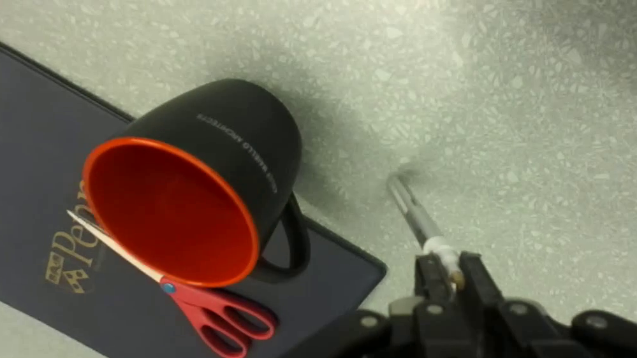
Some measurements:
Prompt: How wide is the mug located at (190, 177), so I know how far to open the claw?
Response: 10.0 centimeters.

